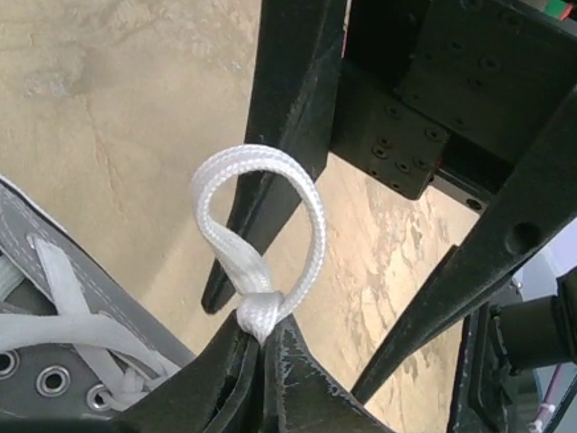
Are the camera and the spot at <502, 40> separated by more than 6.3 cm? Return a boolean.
True
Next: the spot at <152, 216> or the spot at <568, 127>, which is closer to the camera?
The spot at <568, 127>.
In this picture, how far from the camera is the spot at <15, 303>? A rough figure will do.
Approx. 16 cm.
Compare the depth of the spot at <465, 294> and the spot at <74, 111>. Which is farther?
The spot at <74, 111>.
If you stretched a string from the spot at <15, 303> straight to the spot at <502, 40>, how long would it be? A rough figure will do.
Approx. 15 cm.
